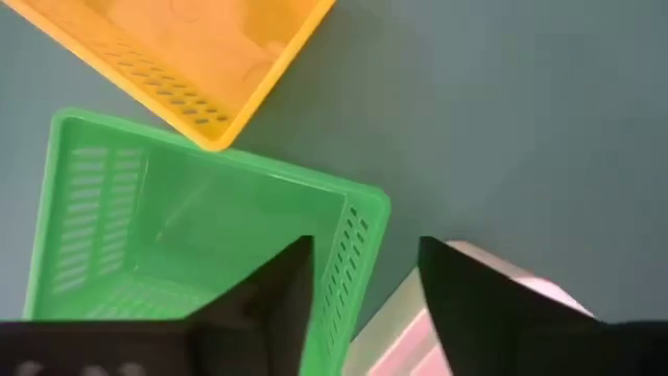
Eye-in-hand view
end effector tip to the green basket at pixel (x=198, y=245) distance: 6 in.
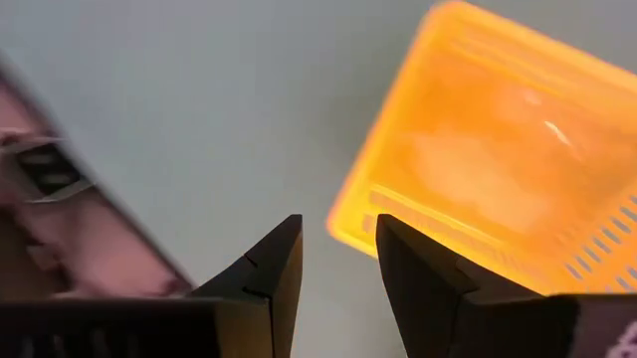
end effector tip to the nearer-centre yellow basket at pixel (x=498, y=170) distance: 5 in.
